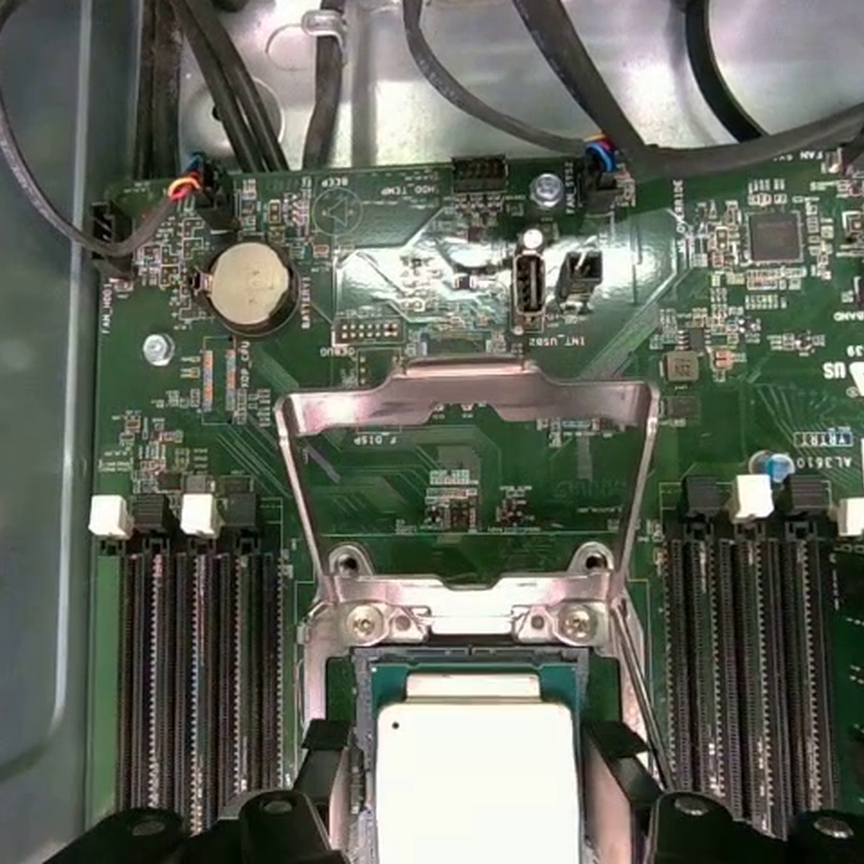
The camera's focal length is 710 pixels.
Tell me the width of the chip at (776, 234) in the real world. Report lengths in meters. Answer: roughly 0.011 metres
